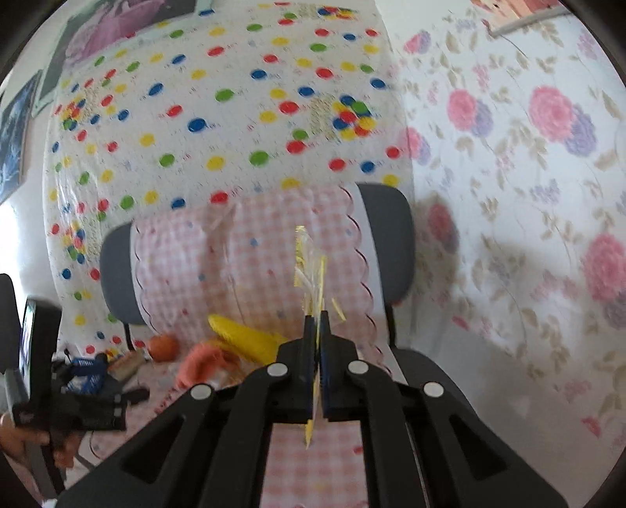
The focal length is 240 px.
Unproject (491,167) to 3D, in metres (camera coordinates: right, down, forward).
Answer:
(0.391, -0.211, 0.387)

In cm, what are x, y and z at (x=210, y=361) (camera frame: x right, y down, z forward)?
(-13.7, 13.1, 28.6)

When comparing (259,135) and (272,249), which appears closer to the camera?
(272,249)

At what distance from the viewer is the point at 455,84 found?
1.280ft

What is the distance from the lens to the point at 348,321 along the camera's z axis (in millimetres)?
503

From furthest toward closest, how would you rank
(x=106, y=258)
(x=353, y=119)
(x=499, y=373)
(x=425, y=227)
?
(x=425, y=227) > (x=353, y=119) > (x=106, y=258) > (x=499, y=373)

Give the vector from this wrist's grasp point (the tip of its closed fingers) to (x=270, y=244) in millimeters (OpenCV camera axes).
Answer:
(-86, -76, 358)

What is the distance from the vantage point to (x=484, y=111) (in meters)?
0.34

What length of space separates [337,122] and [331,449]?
0.76 metres

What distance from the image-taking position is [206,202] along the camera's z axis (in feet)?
2.00

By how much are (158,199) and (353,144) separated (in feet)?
1.94

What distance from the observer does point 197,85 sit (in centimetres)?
50.3

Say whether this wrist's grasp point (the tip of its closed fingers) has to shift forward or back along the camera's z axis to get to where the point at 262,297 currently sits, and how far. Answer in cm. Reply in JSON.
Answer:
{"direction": "forward", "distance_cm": 36.3}

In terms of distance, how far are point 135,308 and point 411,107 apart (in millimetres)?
986

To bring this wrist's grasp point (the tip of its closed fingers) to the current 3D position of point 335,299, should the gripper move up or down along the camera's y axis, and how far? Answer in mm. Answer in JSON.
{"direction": "down", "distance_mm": 37}

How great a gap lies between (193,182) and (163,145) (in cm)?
15.8

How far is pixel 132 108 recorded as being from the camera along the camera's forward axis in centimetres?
46.9

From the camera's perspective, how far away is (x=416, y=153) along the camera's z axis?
2.128ft

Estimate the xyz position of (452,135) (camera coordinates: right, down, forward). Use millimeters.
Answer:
(359, -328, 473)

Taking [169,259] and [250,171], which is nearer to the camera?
[169,259]

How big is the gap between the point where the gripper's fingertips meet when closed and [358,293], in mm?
374

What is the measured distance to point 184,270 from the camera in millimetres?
475

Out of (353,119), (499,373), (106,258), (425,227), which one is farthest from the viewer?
(425,227)

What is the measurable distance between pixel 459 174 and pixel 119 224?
972 millimetres

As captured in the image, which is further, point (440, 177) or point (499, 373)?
point (440, 177)

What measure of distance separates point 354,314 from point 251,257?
0.25 m

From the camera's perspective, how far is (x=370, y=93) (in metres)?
0.60
